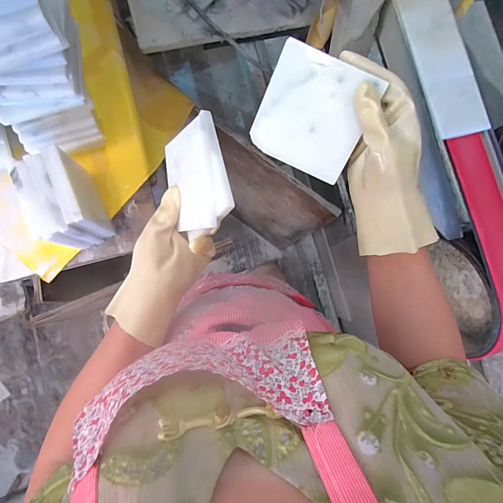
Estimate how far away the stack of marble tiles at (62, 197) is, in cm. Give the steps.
Edge pixels: (43, 149), (85, 249)
True size: about 14.3 cm
Size in the image = sqrt((85 - 43)^2 + (249 - 149)^2) = 108 px
Focal length: about 310 px
Distance from the camera = focal length * true size / size in the image = 310 * 14.3 / 108 = 41.0 cm
